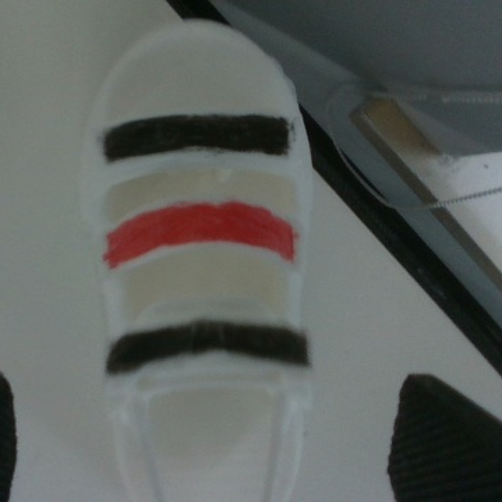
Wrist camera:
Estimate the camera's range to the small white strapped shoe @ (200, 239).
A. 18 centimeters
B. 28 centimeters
A
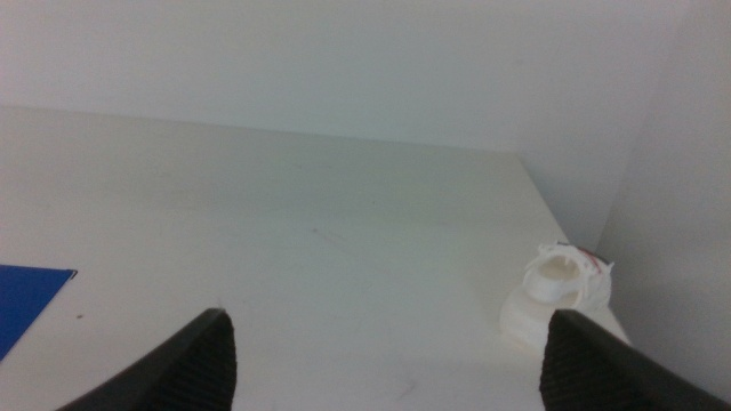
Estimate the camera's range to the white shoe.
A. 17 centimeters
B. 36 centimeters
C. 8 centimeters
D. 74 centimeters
B
